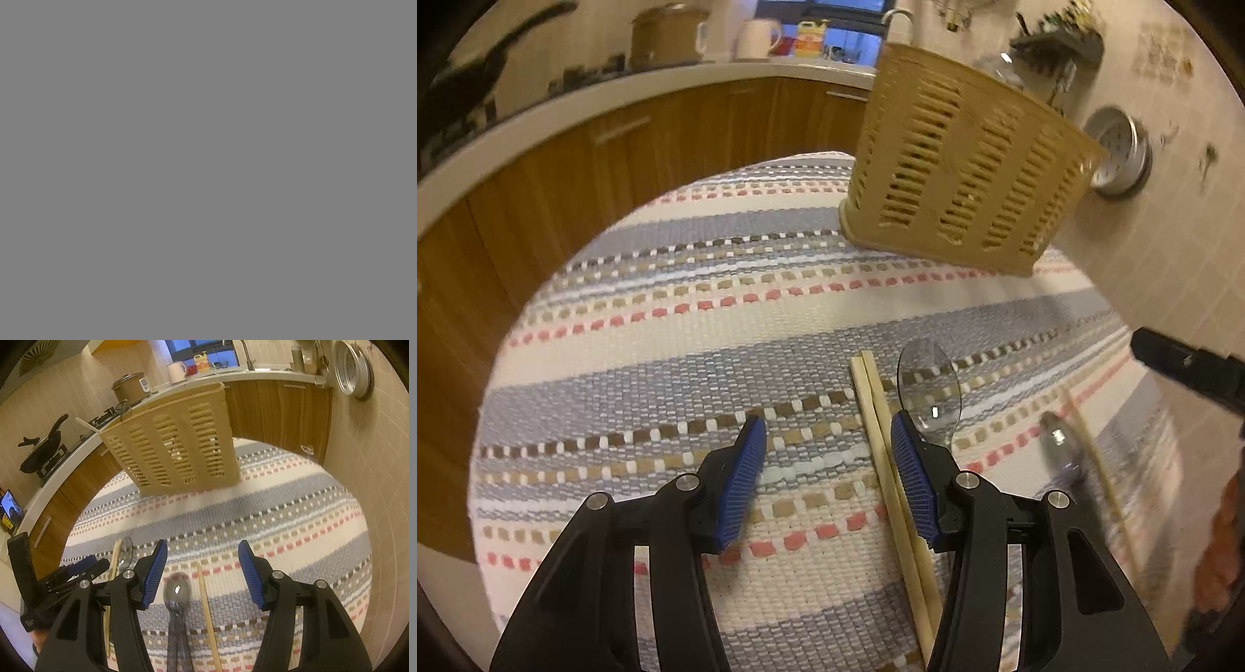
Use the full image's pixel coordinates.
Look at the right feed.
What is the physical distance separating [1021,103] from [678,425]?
257 millimetres

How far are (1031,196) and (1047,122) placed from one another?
0.208ft

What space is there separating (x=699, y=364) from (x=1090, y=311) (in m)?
0.360

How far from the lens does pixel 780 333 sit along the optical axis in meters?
0.163

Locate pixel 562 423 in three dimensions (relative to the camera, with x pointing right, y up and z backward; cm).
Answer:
(-12.8, -3.8, -10.8)

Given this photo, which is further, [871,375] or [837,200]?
[837,200]

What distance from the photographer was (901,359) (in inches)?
6.62

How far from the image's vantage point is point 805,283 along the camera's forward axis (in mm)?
190

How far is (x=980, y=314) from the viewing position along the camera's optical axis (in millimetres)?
205

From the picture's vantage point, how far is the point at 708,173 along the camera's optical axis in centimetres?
73.7

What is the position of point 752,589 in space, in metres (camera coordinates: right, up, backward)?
(-0.030, -0.092, -0.090)

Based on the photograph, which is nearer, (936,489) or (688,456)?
(936,489)

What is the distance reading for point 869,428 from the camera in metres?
0.139

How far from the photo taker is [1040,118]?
0.432ft

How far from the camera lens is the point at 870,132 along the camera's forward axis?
17.4 cm

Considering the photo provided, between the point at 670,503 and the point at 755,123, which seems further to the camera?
the point at 755,123

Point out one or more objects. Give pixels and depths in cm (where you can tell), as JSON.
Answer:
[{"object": "striped cloth", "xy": [686, 320], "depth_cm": 15.7}, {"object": "slotted basket", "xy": [961, 171], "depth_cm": 17.4}, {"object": "lone chopstick", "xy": [1108, 484]}, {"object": "clear spoon", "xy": [929, 382]}]

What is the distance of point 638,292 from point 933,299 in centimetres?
18.6
